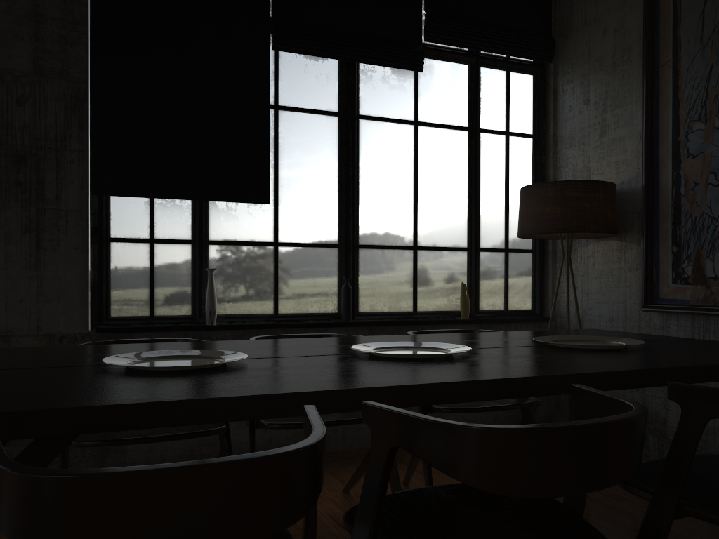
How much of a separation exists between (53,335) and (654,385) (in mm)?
3553

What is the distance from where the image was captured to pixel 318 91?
15.9 feet

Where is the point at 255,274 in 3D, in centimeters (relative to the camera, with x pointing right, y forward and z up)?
(-78, 467, 12)

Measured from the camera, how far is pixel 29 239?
3996mm

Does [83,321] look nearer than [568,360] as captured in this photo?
No

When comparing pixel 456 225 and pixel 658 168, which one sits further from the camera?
pixel 456 225

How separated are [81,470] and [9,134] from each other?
361cm

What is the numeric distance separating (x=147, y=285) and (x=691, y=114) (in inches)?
155

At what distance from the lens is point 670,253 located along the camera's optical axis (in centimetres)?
440

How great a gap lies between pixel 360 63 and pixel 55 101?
226 centimetres

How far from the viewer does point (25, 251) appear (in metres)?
3.99

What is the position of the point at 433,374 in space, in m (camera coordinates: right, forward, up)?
(0.25, 2.10, -0.29)

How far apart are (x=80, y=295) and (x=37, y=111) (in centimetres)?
122

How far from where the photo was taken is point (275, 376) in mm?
2044

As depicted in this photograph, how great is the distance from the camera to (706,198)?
4.14 m

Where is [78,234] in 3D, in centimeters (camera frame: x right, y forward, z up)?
(-185, 411, 37)

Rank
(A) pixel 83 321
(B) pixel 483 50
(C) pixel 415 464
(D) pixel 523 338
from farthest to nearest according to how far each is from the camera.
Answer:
(B) pixel 483 50 > (A) pixel 83 321 > (C) pixel 415 464 > (D) pixel 523 338

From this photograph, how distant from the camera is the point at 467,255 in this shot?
17.6ft

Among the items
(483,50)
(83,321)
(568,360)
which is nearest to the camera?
(568,360)

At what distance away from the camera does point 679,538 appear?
126 inches

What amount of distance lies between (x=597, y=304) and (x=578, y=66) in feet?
6.73

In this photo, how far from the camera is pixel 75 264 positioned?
4.10 meters
